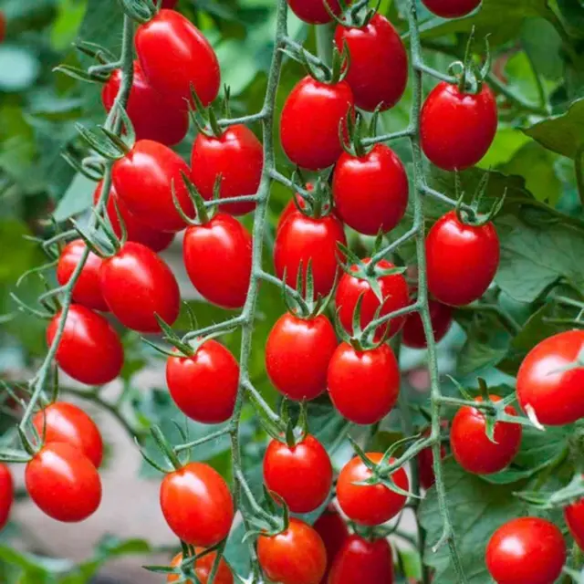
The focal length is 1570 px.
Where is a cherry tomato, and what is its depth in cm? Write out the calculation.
Pixel: (177, 59)
Endpoints: (151, 20), (208, 104)
Span in the image = √((208 − 151)² + (104 − 20)²) = 102 px
Actual span ≈ 3.7 cm
Depth = focal length × actual span ÷ span in the image = 1570 × 3.7 ÷ 102 = 57.0 cm
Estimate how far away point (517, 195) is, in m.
0.653
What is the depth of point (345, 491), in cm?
54.5
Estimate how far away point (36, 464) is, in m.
0.568
